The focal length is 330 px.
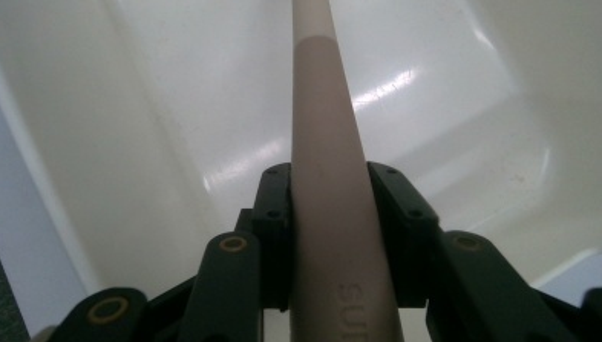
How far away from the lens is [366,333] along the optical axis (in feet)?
0.18

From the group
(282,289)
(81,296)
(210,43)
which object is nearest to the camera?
(282,289)

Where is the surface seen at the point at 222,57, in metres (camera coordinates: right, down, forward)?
(-0.040, -0.058, 0.168)

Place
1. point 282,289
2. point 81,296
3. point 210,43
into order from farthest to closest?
point 210,43
point 81,296
point 282,289

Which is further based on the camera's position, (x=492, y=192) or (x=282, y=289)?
(x=492, y=192)

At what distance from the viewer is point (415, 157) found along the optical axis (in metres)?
0.17

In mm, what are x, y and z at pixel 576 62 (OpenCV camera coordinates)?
(127, -50, 155)

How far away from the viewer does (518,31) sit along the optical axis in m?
0.17

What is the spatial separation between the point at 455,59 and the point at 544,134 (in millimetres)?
62

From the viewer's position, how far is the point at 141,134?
0.475 feet

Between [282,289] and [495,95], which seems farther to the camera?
[495,95]

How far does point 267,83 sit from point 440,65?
9.5 cm

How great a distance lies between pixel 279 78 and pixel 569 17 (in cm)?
13.4

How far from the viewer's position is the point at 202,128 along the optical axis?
0.16m

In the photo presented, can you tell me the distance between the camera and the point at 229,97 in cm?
16.6

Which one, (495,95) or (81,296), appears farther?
(495,95)

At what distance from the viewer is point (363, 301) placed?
0.189 ft

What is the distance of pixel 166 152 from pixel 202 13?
0.08 m

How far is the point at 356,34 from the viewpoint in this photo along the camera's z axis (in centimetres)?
17.8

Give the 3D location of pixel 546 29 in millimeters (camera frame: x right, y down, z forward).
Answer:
(118, -68, 161)

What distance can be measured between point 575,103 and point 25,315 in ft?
0.89

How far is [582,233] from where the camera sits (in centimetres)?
17.5

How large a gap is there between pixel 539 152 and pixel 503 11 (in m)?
0.08
